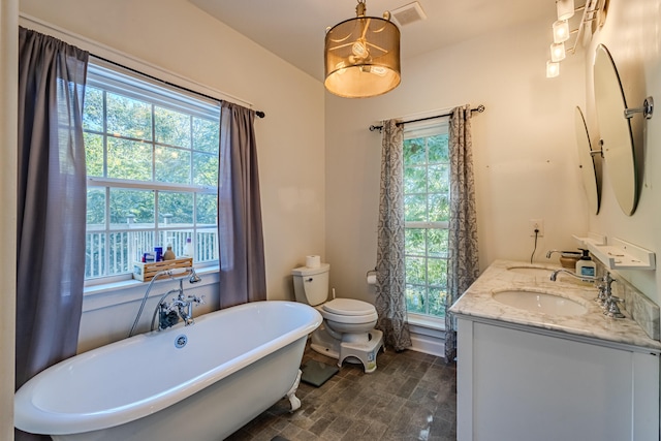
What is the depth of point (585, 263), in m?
1.75
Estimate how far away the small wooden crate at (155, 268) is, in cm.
180.9
